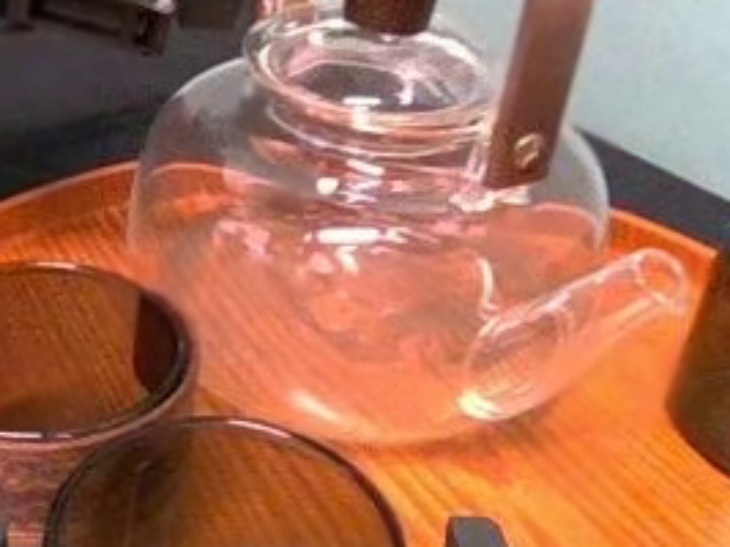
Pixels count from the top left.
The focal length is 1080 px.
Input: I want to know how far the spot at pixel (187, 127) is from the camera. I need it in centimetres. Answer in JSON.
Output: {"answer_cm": 31.3}
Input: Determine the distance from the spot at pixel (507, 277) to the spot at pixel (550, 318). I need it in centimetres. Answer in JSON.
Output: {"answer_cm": 1.7}
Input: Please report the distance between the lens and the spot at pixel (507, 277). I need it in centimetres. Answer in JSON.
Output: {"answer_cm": 28.7}
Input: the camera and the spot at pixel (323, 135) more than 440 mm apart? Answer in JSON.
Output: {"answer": false}
